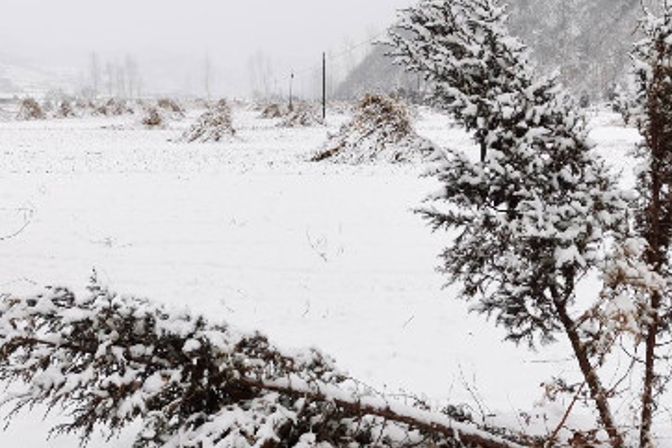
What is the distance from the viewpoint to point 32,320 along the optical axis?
3.19 meters

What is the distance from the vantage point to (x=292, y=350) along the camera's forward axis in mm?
3568

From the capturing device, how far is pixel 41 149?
956 inches

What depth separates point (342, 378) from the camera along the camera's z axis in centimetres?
359

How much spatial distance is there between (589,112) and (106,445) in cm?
327

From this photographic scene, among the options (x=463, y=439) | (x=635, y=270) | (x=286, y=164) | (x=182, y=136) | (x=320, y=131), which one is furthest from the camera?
(x=320, y=131)

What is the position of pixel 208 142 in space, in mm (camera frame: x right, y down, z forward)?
(-5192, -3339, 28374)

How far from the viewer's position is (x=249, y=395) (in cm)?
338

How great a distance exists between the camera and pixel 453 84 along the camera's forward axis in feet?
11.4

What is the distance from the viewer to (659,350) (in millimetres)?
6792

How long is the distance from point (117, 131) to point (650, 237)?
34992mm

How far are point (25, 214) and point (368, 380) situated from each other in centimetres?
761

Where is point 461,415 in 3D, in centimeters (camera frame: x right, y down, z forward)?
(68, 103, 385)

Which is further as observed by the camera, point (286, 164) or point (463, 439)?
point (286, 164)

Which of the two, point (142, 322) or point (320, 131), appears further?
point (320, 131)

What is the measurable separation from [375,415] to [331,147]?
1776cm

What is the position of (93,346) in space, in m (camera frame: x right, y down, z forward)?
(-1.11, 0.56, 3.22)

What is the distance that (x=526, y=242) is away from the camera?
130 inches

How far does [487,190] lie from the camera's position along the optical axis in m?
3.37

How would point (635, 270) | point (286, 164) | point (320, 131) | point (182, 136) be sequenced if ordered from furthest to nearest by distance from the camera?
1. point (320, 131)
2. point (182, 136)
3. point (286, 164)
4. point (635, 270)

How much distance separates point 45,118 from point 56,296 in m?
52.7

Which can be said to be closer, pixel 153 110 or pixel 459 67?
pixel 459 67

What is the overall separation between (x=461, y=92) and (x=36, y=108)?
177 feet
